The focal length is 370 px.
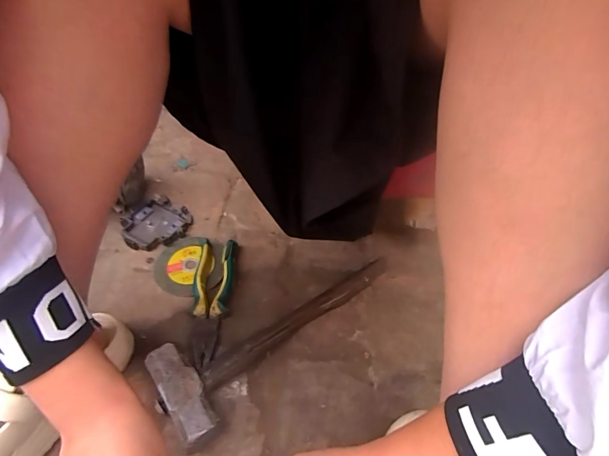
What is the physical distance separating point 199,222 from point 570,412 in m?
0.536

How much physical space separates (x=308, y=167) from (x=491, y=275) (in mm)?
176

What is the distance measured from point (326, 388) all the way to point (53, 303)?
289mm

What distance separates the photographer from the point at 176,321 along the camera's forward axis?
47.7 centimetres

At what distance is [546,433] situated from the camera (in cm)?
17.5

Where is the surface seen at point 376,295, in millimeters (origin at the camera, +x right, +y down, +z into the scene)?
(100, 94, 510)

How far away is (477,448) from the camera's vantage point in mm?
195

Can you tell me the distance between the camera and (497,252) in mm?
204

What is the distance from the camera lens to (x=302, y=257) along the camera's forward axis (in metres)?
0.554

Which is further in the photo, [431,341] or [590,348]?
[431,341]

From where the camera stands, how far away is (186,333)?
46.0cm

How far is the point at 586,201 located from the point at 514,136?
1.76 inches

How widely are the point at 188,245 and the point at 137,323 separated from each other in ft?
0.441

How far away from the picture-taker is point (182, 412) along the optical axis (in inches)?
14.23

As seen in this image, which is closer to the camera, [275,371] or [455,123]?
[455,123]

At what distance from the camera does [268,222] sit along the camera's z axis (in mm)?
608

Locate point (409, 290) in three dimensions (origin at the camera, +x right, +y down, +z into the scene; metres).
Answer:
(0.148, 0.088, 0.519)

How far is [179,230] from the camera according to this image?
575 mm

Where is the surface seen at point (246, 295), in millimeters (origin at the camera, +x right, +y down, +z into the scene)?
(-81, 94, 510)

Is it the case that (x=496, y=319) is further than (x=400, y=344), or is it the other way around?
(x=400, y=344)

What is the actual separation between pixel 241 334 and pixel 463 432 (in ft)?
1.022

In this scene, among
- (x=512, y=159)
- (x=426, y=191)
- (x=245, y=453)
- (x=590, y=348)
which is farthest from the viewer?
(x=426, y=191)

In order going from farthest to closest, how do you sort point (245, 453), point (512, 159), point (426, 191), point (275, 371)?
point (426, 191), point (275, 371), point (245, 453), point (512, 159)
